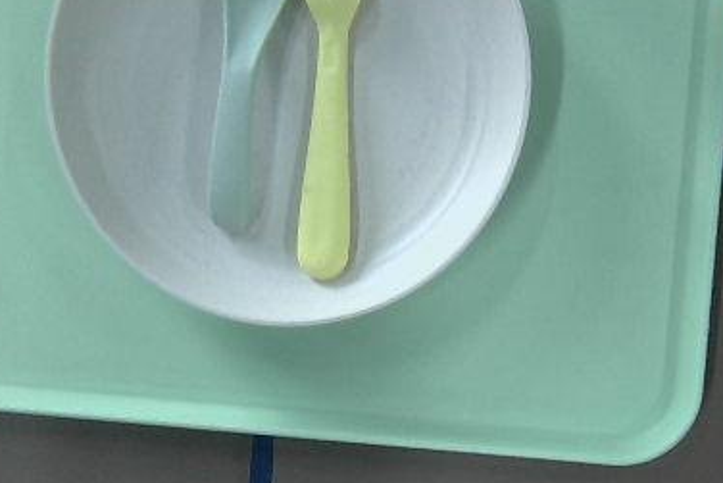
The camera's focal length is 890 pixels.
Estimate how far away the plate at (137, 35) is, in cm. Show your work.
Real span ≈ 19.7 cm
Opposite edges: (47, 89), (529, 89)
Span in pixels = 529 − 47 = 482 px
Depth = focal length × real span / span in pixels = 890 × 19.7 / 482 = 36.4 cm
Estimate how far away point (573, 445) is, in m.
0.383
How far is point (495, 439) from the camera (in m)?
0.385
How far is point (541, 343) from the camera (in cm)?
38.6
